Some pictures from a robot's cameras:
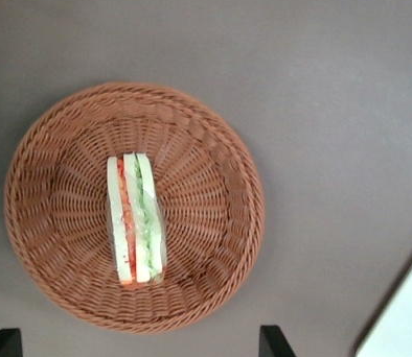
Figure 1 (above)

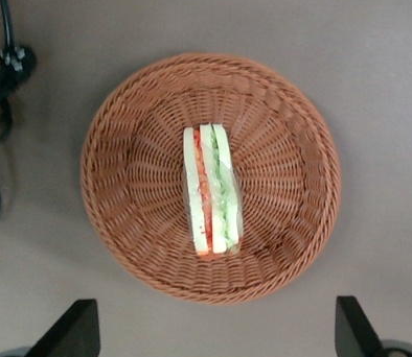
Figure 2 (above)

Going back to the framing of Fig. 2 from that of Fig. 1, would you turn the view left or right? left
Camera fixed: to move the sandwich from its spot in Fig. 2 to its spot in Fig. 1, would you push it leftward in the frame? yes
